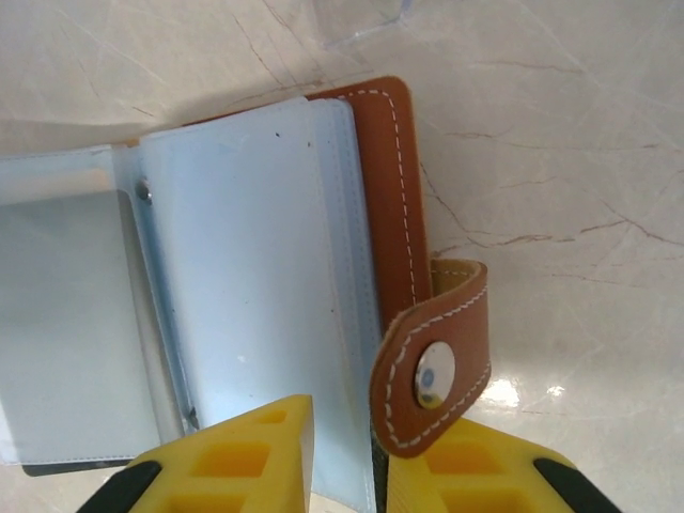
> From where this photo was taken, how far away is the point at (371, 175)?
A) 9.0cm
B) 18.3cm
A) 9.0cm
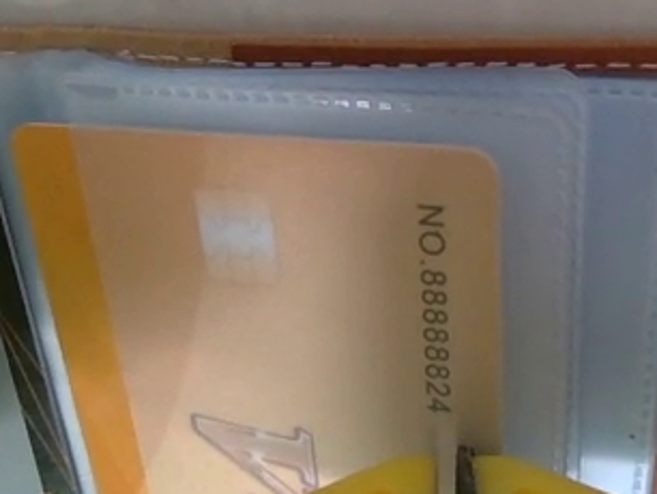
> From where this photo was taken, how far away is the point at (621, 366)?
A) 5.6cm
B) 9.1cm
B) 9.1cm
